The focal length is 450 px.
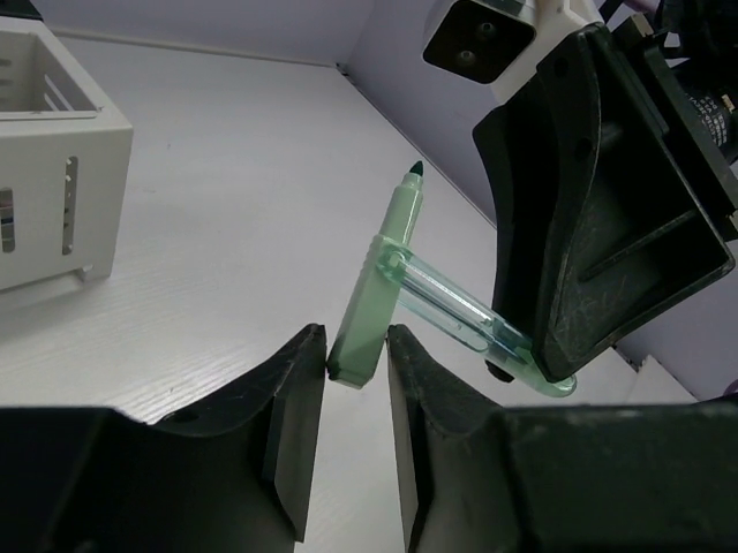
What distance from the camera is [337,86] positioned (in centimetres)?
75.7

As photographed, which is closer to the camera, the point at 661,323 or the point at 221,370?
the point at 221,370

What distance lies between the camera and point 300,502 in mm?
103

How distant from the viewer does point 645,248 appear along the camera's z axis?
0.524 ft

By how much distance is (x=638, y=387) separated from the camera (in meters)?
0.587

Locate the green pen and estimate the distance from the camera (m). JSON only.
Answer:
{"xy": [375, 302], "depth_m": 0.138}

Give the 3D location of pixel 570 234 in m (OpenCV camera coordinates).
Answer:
(0.067, -0.017, 0.153)

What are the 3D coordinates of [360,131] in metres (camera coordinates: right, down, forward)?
(-0.018, -0.231, 0.689)

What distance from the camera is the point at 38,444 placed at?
0.108 ft

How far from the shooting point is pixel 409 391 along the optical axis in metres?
0.089

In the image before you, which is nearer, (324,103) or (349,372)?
(349,372)

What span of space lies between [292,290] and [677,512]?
392 millimetres

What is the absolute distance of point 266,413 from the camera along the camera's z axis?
77mm

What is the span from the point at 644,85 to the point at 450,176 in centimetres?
63.1

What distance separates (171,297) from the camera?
344 mm

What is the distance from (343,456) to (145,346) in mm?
160

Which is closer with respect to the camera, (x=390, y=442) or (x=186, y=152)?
(x=390, y=442)

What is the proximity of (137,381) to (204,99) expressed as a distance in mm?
383
